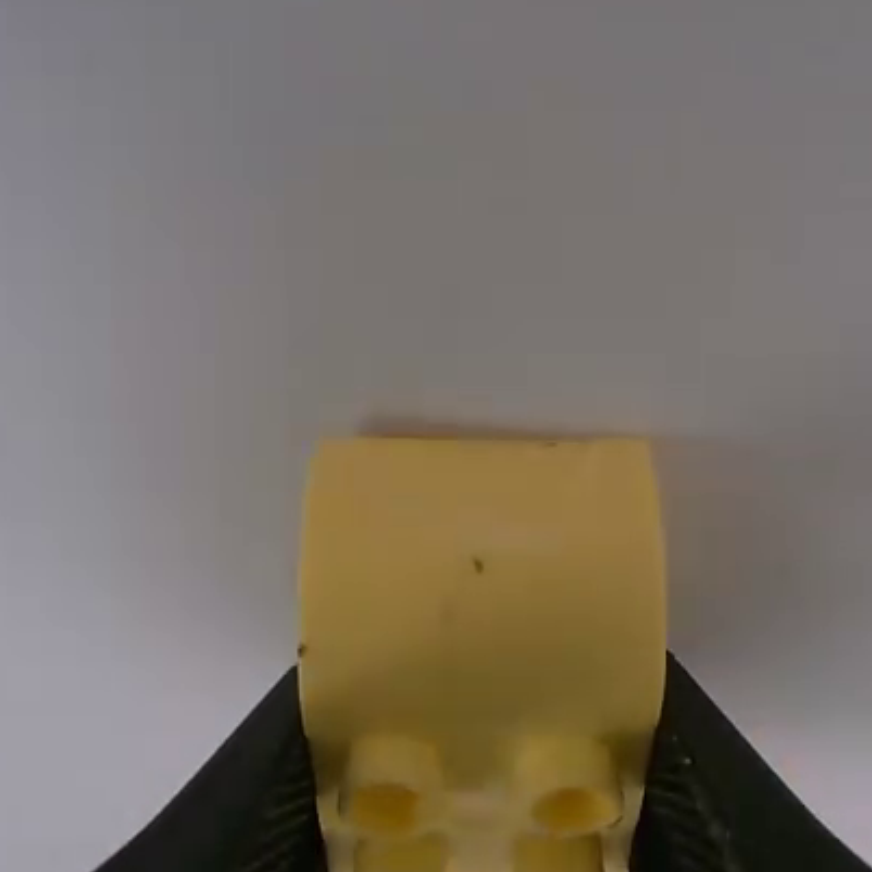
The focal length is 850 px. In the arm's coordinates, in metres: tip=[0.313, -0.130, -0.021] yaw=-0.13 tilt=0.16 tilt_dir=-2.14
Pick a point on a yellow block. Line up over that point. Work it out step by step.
Yellow block: pixel (480, 595)
Where the gripper would land: (480, 703)
Offset right in the image: about 0.001 m
Offset up in the image: about 0.027 m
Image right, in the arm's axes = (cos(yaw), sin(yaw)) = (cos(-0.13), sin(-0.13)) = (0.992, -0.130)
Image up, in the arm's axes = (-sin(yaw), cos(yaw)) = (0.130, 0.992)
Move = offset right * image right + offset up * image up = 0.001 * (0.992, -0.130) + 0.027 * (0.130, 0.992) = (0.005, 0.027) m
New position = tip + move = (0.313, -0.130) + (0.005, 0.027) = (0.318, -0.103) m
Length of the move = sqrt(0.005^2 + 0.027^2) = 0.027 m
Lined up to begin with (within 0.02 m)? 0.027 >= 0.02, so no
